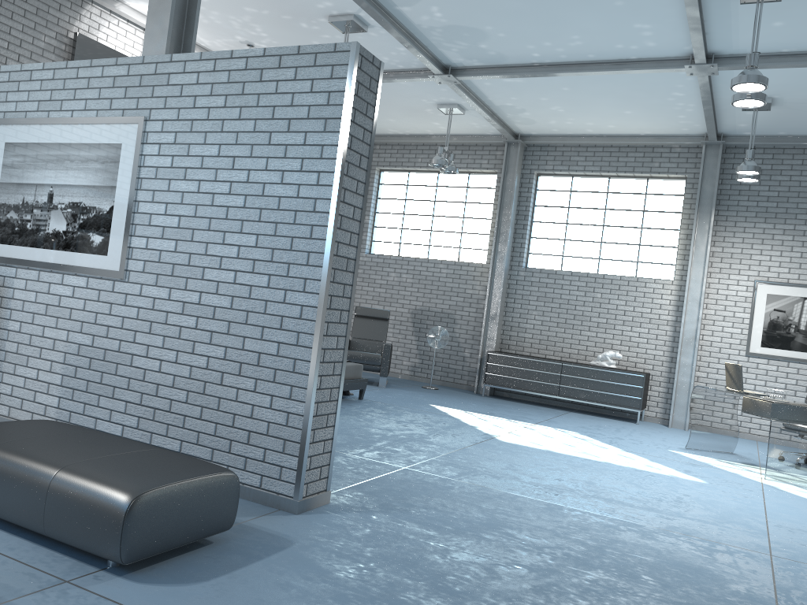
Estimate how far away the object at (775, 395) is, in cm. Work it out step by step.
Endpoints: (761, 393), (785, 396)
True size ~ 23.5 cm
Size in the image = sqrt((785 - 761)**2 + (396 - 393)**2) = 24 px
Focal length ~ 700 px
Depth = focal length * true size / size in the image = 700 * 23.5 / 24 = 685.4 cm
